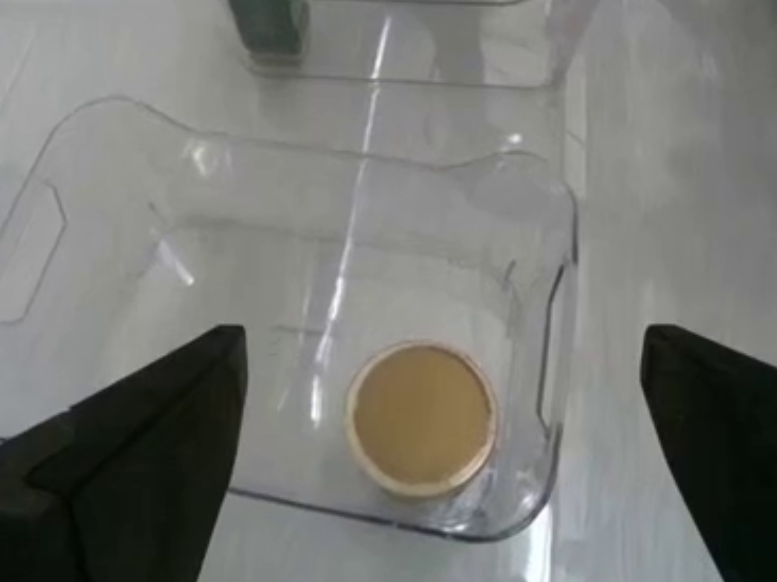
Can you estimate how wide the tan-lidded spice jar seen at [422, 415] actually is in m?
Answer:
0.056
